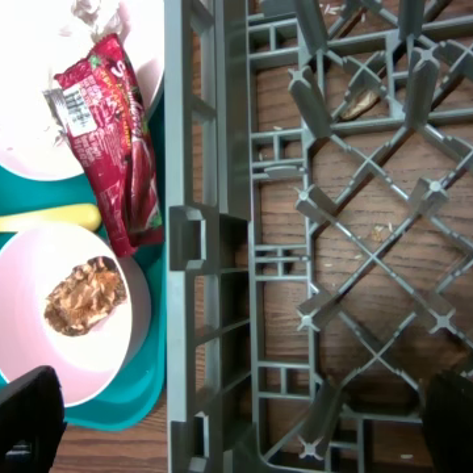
- Which side of the image has the red foil wrapper in it, left or right?
= left
- To centre the red foil wrapper, which direction would be counterproductive to pan, left or right?
= right
